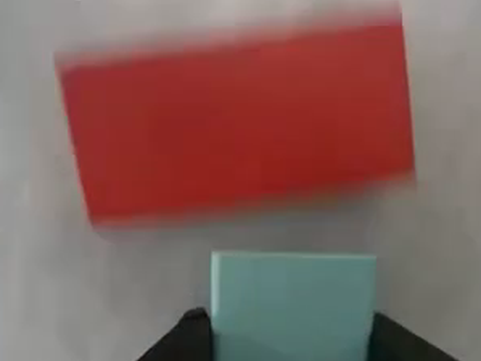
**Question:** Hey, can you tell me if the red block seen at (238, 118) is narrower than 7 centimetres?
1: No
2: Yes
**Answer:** 2

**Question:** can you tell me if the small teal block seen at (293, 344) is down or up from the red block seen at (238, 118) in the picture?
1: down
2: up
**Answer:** 1

